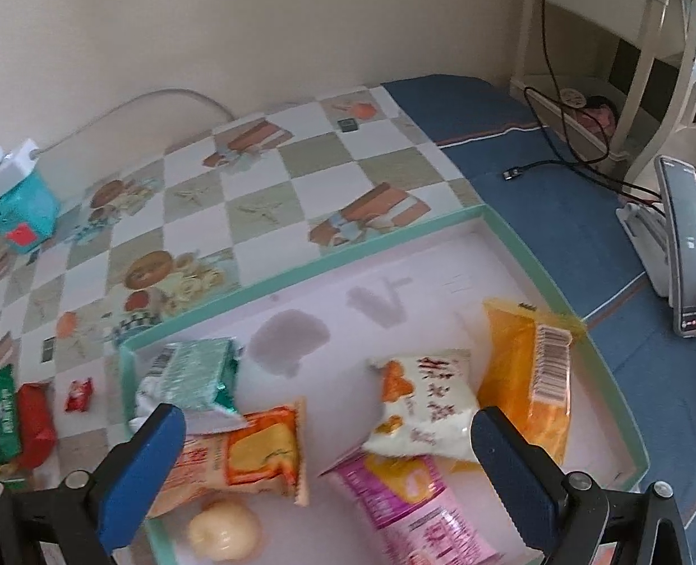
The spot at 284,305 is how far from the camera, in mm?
242 mm
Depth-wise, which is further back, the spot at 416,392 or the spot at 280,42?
The spot at 280,42
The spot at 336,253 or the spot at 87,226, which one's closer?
The spot at 336,253
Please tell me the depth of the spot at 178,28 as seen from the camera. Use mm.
276 mm
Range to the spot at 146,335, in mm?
207 mm
